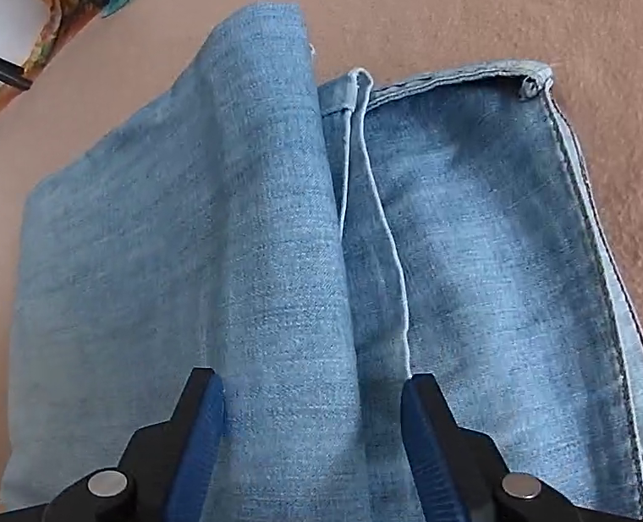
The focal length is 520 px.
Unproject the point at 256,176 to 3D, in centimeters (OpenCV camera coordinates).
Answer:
(-1.8, -2.4, 14.3)

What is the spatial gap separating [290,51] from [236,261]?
0.071m

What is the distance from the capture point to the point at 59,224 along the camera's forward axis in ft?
0.760

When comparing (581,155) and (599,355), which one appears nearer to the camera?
(599,355)

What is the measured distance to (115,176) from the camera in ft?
0.682

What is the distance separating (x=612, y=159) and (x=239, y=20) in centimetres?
13.5

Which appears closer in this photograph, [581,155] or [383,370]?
[383,370]

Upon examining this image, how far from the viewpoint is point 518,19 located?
7.53 inches

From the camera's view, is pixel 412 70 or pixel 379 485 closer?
pixel 379 485

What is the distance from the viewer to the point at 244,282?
13.0 centimetres

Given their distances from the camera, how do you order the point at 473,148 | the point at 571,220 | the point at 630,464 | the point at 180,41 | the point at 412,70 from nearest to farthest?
the point at 630,464
the point at 571,220
the point at 473,148
the point at 412,70
the point at 180,41

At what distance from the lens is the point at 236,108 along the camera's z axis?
0.155 metres

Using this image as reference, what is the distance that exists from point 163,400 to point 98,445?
0.045 m

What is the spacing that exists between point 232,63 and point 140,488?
0.430ft

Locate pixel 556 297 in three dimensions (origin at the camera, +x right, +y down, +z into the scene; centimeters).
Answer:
(6.4, 1.0, 13.1)

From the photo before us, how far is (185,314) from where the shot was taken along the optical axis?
15.7 cm

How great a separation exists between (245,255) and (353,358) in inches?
1.49

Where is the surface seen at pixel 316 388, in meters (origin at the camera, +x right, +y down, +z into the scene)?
(-0.001, 0.029, 0.115)

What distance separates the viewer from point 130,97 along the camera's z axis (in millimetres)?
334

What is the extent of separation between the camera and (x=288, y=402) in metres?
0.115

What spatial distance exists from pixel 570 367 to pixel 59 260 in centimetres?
21.5

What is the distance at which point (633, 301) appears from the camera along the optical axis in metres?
0.135

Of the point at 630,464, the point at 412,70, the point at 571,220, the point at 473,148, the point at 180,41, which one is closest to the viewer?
the point at 630,464
